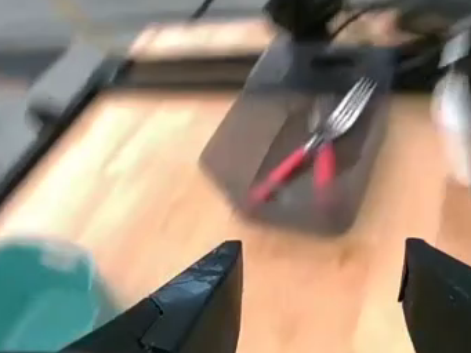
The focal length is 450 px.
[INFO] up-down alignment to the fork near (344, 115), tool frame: down: 39 millimeters
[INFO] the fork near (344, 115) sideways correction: right: 68 millimeters
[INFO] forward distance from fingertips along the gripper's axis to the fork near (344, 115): 394 millimeters
